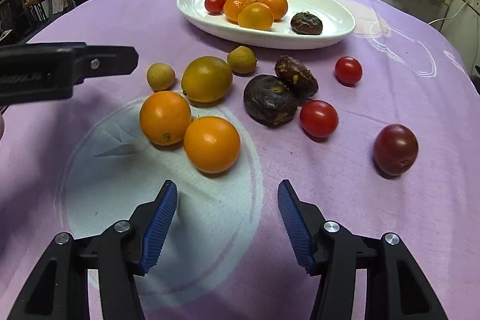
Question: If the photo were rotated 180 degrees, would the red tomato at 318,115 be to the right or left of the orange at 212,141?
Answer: Left

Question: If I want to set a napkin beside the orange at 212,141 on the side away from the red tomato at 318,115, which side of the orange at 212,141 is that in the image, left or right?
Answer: Left

